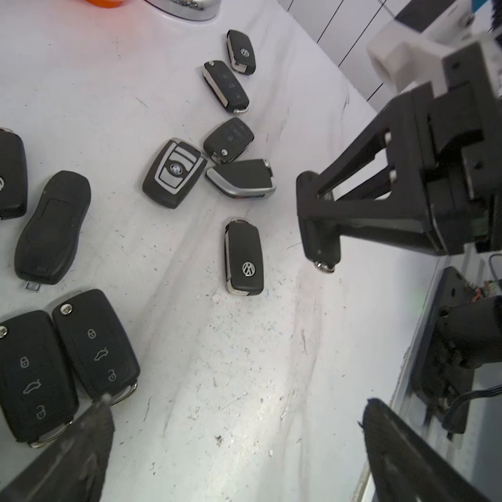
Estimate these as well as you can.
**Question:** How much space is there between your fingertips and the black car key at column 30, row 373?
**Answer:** About 5.0 inches.

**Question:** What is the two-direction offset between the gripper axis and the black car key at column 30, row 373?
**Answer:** Left by 4.4 inches, then down by 1.5 inches.

